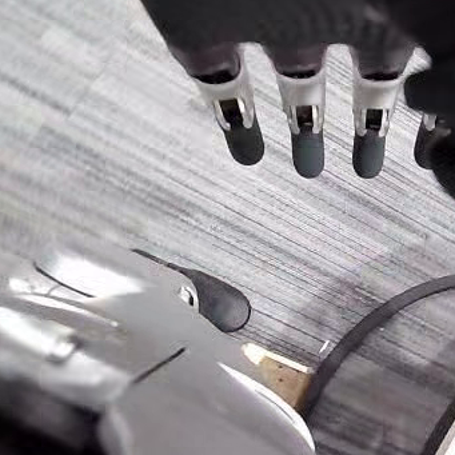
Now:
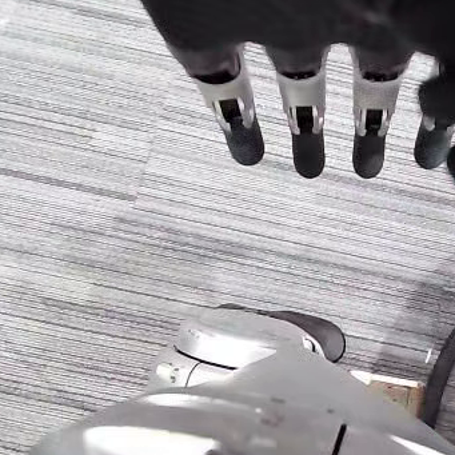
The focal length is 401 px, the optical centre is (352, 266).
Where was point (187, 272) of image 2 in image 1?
[105, 205]
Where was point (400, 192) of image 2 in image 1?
[341, 190]
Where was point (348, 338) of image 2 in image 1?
[254, 312]
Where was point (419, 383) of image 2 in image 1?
[309, 369]
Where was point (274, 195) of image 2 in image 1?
[217, 155]
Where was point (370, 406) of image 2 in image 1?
[211, 349]
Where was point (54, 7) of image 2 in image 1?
out of view
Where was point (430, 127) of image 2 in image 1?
on the gripper
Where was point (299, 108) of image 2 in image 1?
on the gripper
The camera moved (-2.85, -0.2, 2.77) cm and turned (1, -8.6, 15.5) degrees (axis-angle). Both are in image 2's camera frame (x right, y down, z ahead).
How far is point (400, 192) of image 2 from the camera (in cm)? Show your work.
In image 1: (341, 190)
Lens distortion: small
Without the rotation = (341, 190) rotated by (-1, 8.6, -15.5) degrees = (382, 195)
Shift in x = 382 - 400 = -18 px
Pixels from centre = 382 - 352 = 30 px
Depth = (focal length * move right - pixels from centre * move ahead) / shift = (401 * (-2.85) - 30 * 2.77) / (-18) = (-1142.85 - 83.1) / (-18) = -1225.95 / (-18) = 68.1 cm
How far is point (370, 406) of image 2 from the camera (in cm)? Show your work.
In image 1: (211, 349)
Lens distortion: small
Without the rotation = (211, 349) rotated by (-1, 8.6, -15.5) degrees = (301, 379)
Shift in x = 301 - 370 = -69 px
Pixels from centre = 301 - 352 = -51 px
Depth = (focal length * move right - pixels from centre * move ahead) / shift = (401 * (-2.85) - (-51) * 2.77) / (-69) = (-1142.85 - (-141.27)) / (-69) = -1001.58 / (-69) = 14.5 cm
